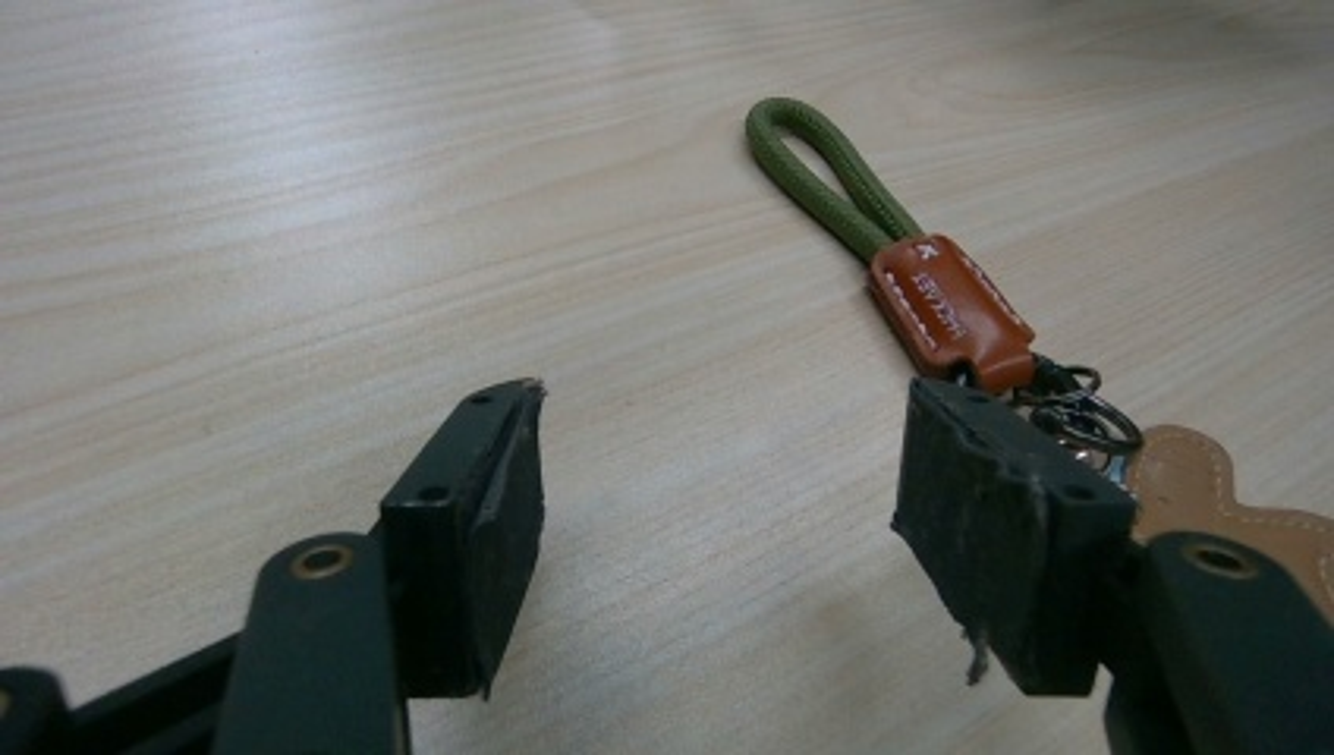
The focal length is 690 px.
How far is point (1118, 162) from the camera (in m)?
0.212
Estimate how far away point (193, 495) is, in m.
0.112
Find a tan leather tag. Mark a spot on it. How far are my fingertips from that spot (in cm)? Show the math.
Where the fingertips would meet: at (725, 423), depth: about 11.4 cm
Tan leather tag: at (920, 265), depth: about 15.4 cm
Forward = object depth - fingertip depth = 15.4 - 11.4 = 4.0 cm
Right of the fingertips: about 4.7 cm
Down from the fingertips: about -3.3 cm
Total distance = sqrt(forward^2 + right^2 + down^2) = sqrt(4.0^2 + 4.7^2 + (-3.3)^2) = 7.0 cm
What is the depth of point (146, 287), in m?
0.136
